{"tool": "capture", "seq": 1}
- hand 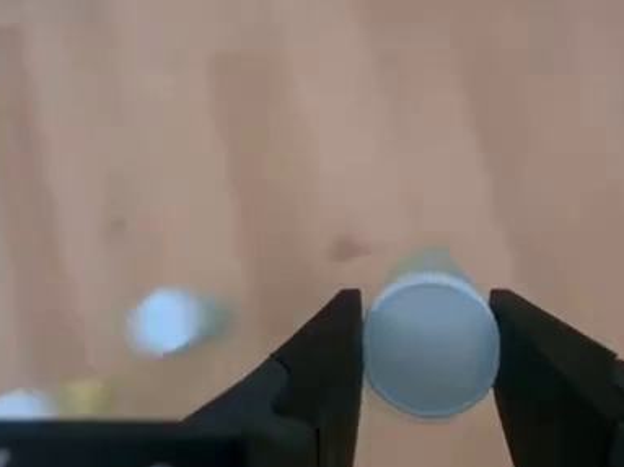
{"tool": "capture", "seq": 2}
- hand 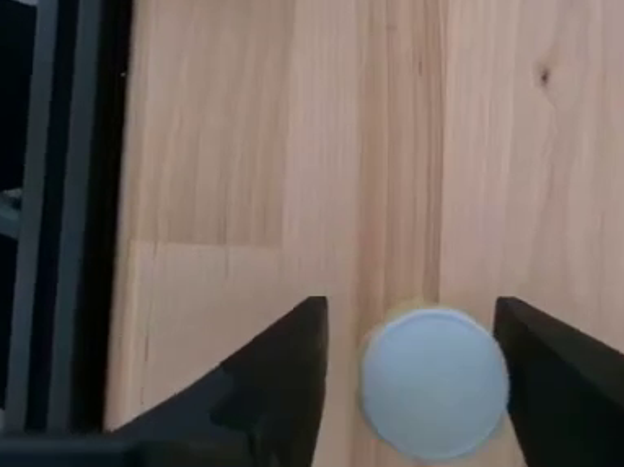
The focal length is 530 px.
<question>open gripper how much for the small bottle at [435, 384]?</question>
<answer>2.6 cm</answer>
